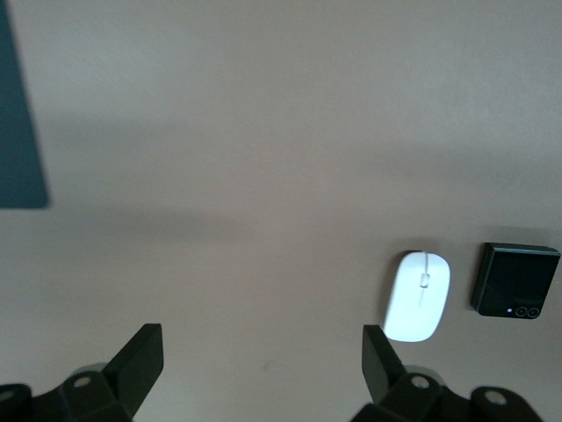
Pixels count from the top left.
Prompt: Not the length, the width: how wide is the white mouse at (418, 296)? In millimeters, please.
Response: My estimate is 59 mm.

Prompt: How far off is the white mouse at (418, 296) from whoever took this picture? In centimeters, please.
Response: About 36.4 cm.

